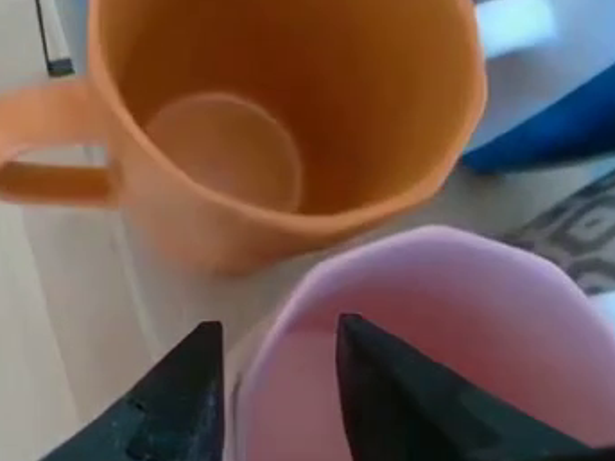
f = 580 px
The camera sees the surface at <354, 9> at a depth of 0.15 m.
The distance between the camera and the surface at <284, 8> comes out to 0.16 m.
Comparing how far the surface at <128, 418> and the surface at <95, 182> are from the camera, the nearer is the surface at <128, 418>.
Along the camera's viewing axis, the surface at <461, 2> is 0.14 m out.
